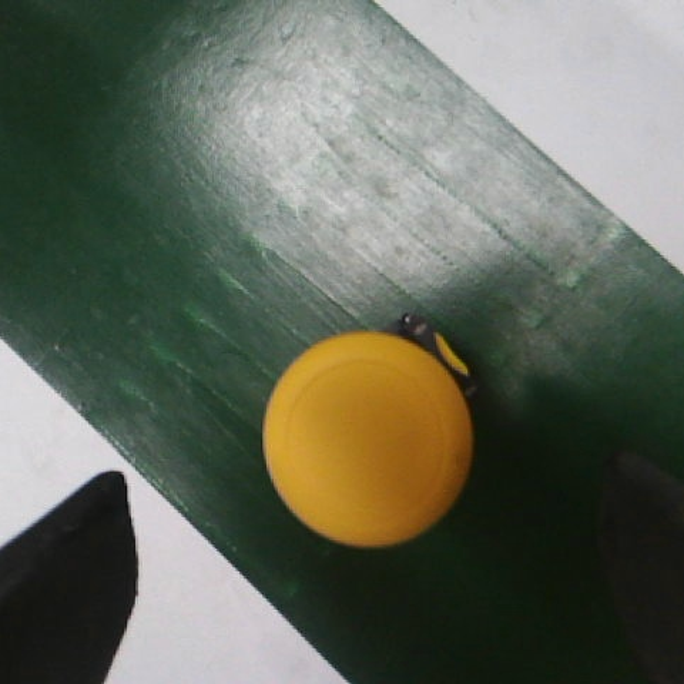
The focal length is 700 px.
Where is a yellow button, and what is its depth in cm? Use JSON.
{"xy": [368, 438], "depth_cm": 13.0}
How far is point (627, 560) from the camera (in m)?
0.106
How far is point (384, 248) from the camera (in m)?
0.189
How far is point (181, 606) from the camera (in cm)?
27.4
